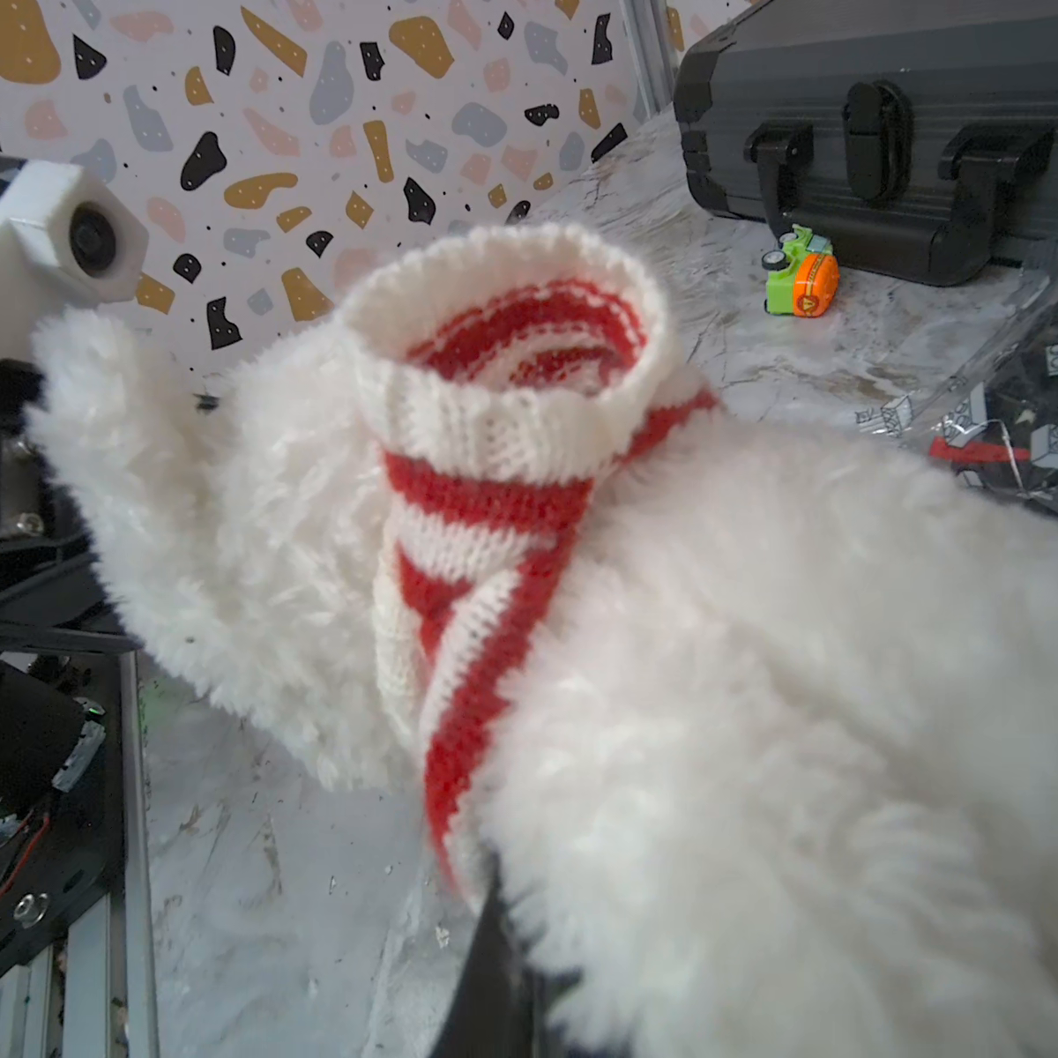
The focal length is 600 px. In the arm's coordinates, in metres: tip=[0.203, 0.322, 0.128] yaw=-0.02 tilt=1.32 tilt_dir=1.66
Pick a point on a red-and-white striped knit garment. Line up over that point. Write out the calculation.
Red-and-white striped knit garment: pixel (491, 477)
Where the gripper would land: (691, 1014)
Offset right in the image ≈ 0.020 m (measured in the arm's xy plane; from this camera angle, the point appears left of the landing spot)
Offset up in the image ≈ 0.016 m
Image right, in the arm's axes = (cos(yaw), sin(yaw)) = (cos(-0.02), sin(-0.02)) = (1.000, -0.020)
Image up, in the arm's axes = (-sin(yaw), cos(yaw)) = (0.020, 1.000)
Move = offset right × image right + offset up × image up = 0.020 × (1.000, -0.020) + 0.016 × (0.020, 1.000) = (0.020, 0.016) m
Goal = tip + move = (0.203, 0.322) + (0.020, 0.016) = (0.223, 0.338) m
Length of the move = √(0.020² + 0.016²) = 0.026 m
Lined up to begin with (within 0.02 m)? 0.026 ≥ 0.02, so no
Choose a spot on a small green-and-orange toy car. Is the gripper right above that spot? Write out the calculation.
Small green-and-orange toy car: pixel (802, 279)
Where the gripper would land: (691, 1014)
Offset right in the image ≈ 0.124 m
Offset up in the image ≈ 0.282 m
Image right, in the arm's axes = (cos(yaw), sin(yaw)) = (cos(-0.02), sin(-0.02)) = (1.000, -0.020)
Image up, in the arm's axes = (-sin(yaw), cos(yaw)) = (0.020, 1.000)
Move = offset right × image right + offset up × image up = 0.124 × (1.000, -0.020) + 0.282 × (0.020, 1.000) = (0.130, 0.280) m
Goal = tip + move = (0.203, 0.322) + (0.130, 0.280) = (0.333, 0.602) m
Length of the move = √(0.130² + 0.280²) = 0.309 m
Lined up (within 0.02 m)? 0.309 ≥ 0.02, so no
